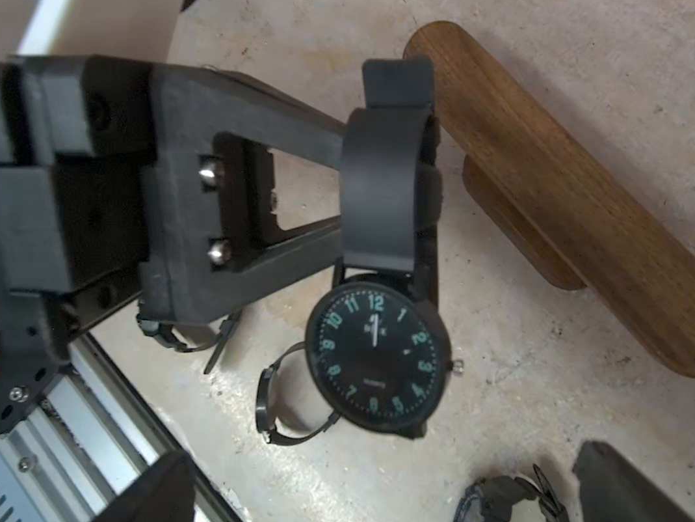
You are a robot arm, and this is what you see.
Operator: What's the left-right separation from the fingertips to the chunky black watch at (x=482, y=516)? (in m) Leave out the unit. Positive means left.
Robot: -0.059
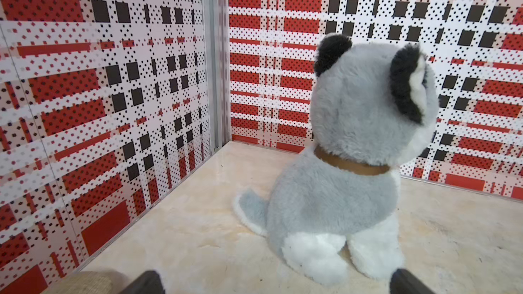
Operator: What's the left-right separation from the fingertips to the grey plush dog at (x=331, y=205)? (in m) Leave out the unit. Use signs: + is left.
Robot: -0.054
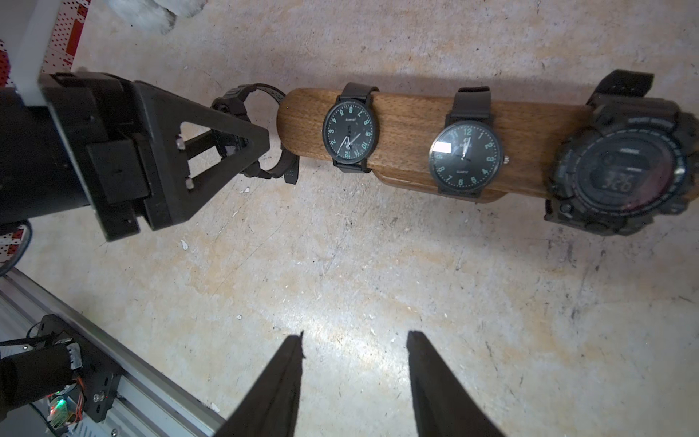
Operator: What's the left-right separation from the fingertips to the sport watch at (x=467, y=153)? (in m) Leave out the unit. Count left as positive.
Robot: -0.065
